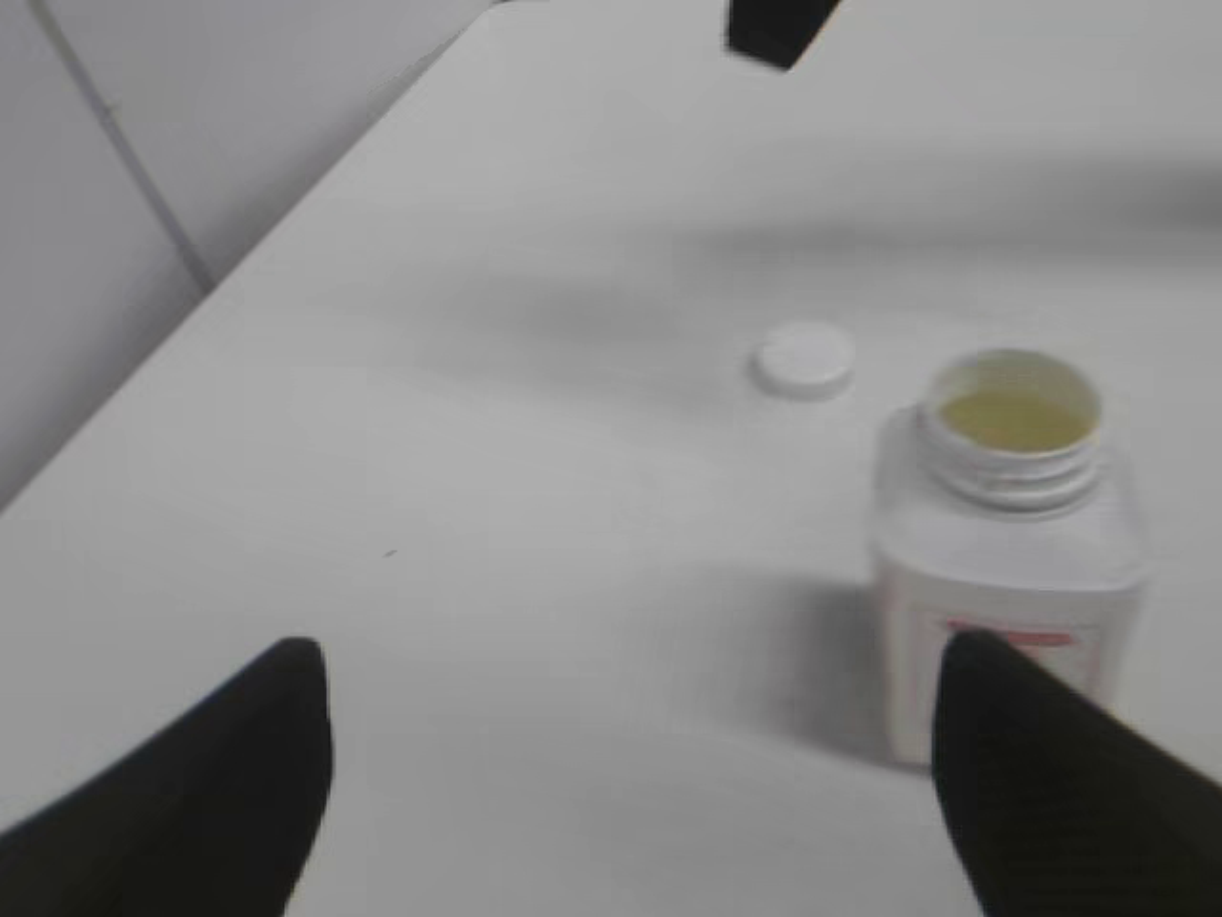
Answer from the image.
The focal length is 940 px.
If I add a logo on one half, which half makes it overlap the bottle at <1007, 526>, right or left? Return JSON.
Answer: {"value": "right"}
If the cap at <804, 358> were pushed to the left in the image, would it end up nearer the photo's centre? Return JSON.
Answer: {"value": "yes"}
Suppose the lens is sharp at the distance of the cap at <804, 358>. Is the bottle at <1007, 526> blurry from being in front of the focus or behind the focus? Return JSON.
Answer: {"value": "in front of the focus"}
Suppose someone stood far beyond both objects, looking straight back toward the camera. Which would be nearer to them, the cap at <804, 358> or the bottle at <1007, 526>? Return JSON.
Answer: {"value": "the cap"}
